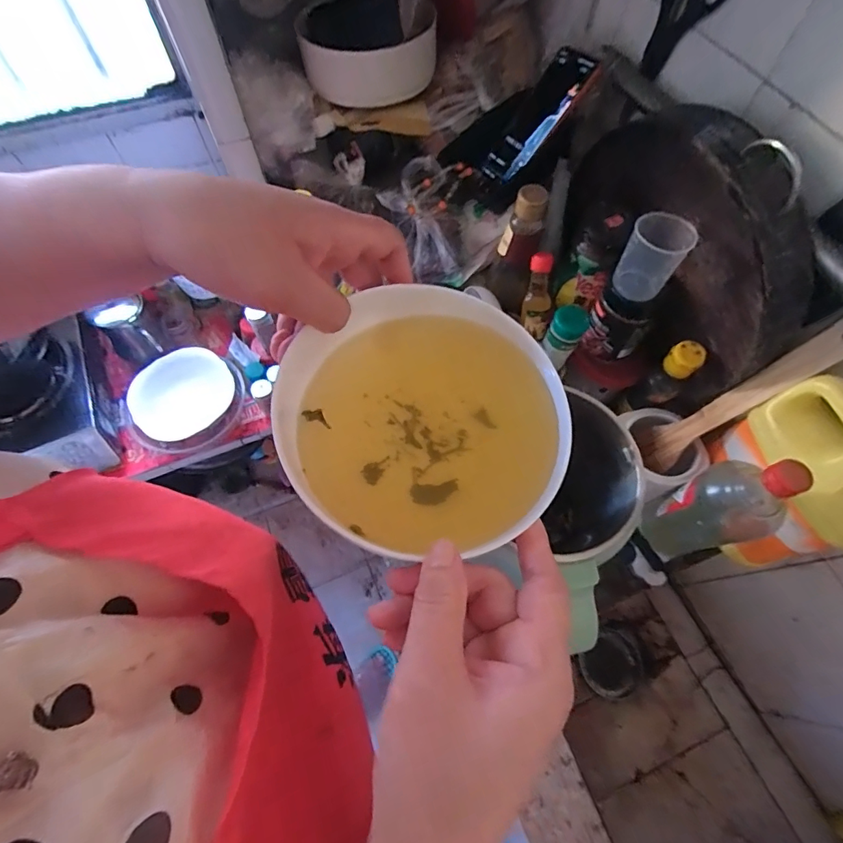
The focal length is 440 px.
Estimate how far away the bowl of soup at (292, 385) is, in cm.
26.4
